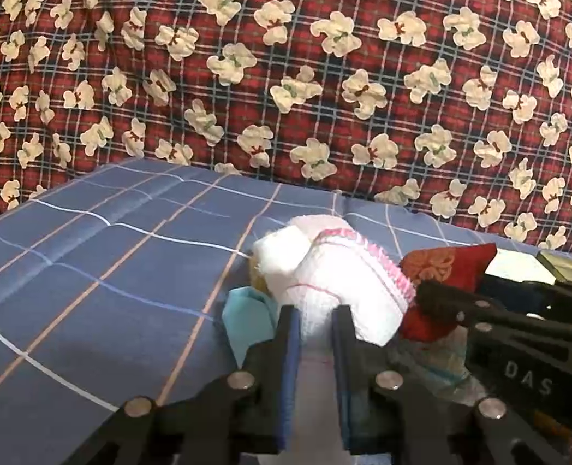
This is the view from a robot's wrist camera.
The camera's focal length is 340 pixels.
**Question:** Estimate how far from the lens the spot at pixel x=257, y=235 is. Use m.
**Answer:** 0.34

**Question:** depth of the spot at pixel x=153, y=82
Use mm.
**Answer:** 497

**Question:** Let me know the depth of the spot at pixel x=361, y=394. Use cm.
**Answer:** 7

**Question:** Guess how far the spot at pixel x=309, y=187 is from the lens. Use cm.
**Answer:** 55

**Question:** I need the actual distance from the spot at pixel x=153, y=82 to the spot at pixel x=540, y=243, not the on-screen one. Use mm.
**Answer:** 807

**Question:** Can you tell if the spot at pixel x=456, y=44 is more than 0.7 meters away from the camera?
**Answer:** No

